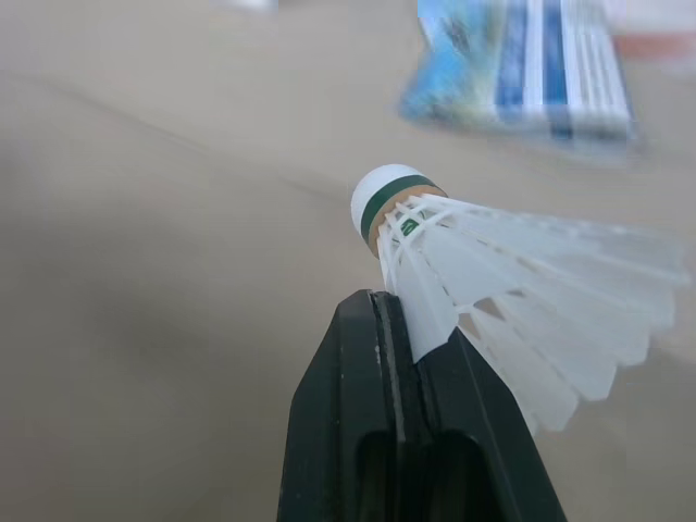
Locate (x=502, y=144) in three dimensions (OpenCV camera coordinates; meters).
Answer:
(0.076, -0.059, 0.211)

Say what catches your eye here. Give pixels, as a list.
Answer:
- white shuttlecock (479,261)

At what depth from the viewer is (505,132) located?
0.22m

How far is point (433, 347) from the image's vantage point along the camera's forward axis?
6.8 cm

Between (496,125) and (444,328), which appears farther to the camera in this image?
(496,125)

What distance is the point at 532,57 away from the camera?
251 millimetres

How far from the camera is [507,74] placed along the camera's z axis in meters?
0.24

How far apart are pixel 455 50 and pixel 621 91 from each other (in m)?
0.10

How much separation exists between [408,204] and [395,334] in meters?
0.04

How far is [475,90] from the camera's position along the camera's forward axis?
23.0cm

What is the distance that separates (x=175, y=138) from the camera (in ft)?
0.70

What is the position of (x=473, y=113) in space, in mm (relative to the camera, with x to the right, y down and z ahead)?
(65, -78, 223)

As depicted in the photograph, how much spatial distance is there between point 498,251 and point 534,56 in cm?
21.1

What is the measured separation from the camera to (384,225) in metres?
0.11

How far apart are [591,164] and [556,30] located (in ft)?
0.42

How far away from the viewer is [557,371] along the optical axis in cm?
9.7

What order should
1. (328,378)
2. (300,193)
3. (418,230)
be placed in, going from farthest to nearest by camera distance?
(300,193)
(418,230)
(328,378)

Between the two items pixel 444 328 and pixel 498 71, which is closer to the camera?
pixel 444 328
